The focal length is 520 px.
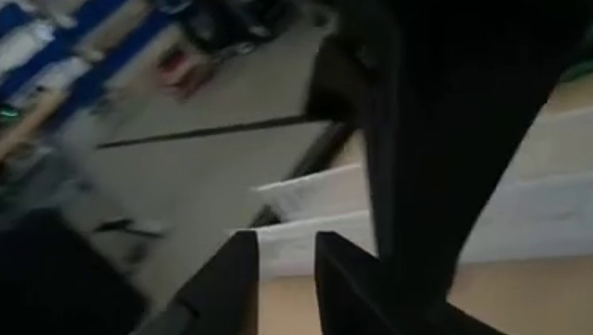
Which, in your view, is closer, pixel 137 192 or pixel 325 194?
pixel 325 194

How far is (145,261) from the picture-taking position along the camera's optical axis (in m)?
2.280

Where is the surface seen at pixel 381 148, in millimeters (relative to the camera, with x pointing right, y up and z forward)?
(19, 4, 120)

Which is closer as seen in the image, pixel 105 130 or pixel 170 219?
pixel 170 219

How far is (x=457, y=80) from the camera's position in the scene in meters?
0.117

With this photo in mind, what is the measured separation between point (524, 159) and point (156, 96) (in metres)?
4.237

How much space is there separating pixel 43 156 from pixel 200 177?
2.723ft

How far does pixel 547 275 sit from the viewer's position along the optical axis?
0.853 feet

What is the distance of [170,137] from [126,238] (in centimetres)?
106.6

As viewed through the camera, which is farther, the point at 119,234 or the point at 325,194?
the point at 119,234

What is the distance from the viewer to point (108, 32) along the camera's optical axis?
436.8 cm

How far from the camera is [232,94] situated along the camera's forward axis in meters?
3.350

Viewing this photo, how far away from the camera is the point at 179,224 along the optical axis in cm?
235.4

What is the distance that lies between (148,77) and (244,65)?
1169 mm

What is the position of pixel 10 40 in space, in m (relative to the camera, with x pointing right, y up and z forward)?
(-2.405, 1.068, 4.080)

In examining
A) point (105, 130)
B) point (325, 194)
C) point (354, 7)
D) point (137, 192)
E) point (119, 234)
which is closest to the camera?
point (354, 7)

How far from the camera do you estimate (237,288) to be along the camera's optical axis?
7.7 centimetres

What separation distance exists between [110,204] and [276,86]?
113.8 centimetres

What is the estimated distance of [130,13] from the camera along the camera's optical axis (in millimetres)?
4366

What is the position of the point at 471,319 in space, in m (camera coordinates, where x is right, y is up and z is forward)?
(0.023, -0.020, 0.070)

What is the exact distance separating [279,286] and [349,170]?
3.93 inches

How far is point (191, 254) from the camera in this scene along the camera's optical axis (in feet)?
6.846

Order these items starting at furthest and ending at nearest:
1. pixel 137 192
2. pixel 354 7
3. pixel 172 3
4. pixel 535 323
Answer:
pixel 172 3 > pixel 137 192 > pixel 535 323 > pixel 354 7
